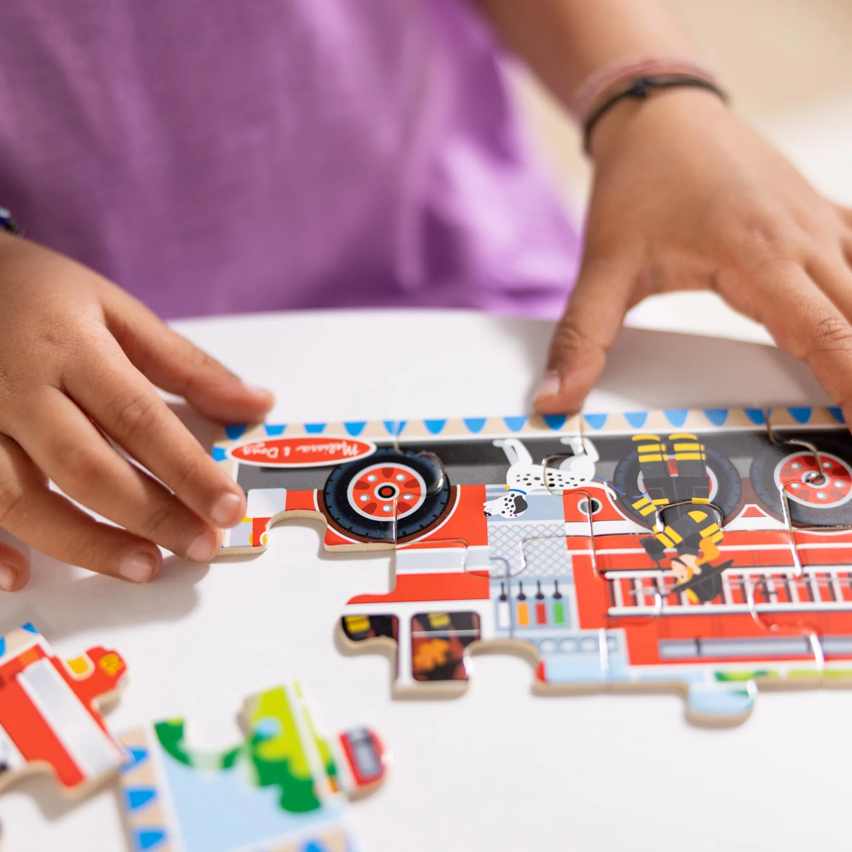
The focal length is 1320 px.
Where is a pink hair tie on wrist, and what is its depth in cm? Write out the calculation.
Location: (634, 86)
Opposite edges: (568, 105), (706, 67)
Size in pixels = √((706 − 568)² + (105 − 67)²) = 143 px
Actual size ≈ 4.5 cm
Distance = focal length × actual size / size in pixels = 1320 × 4.5 / 143 = 41.5 cm
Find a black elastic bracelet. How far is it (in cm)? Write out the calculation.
Location: (642, 93)
Opposite edges: (582, 125), (709, 81)
Size in pixels = √((709 − 582)² + (125 − 81)²) = 134 px
Actual size ≈ 4.1 cm
Distance = focal length × actual size / size in pixels = 1320 × 4.1 / 134 = 40.4 cm
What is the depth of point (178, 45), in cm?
41.9
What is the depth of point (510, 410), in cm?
36.1
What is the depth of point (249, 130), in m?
0.438
